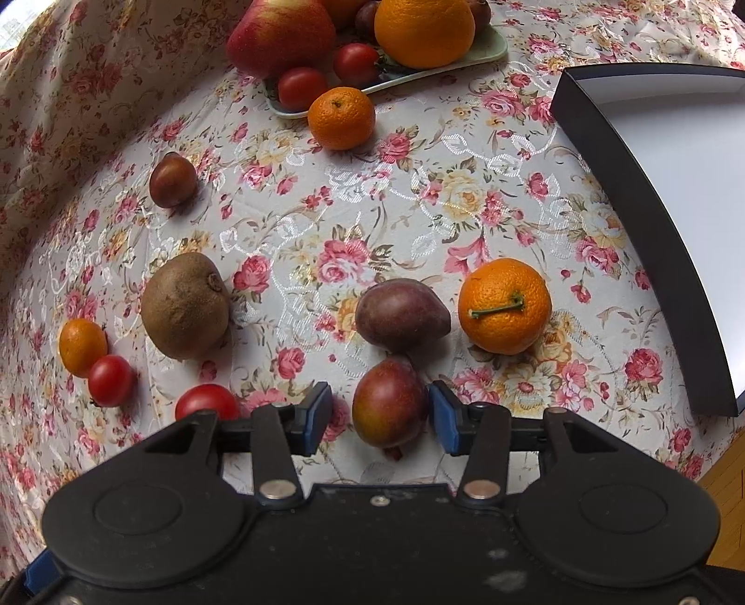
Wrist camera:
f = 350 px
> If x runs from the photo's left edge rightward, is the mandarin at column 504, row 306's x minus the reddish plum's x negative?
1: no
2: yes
1
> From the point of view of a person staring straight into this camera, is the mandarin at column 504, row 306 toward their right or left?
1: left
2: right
1
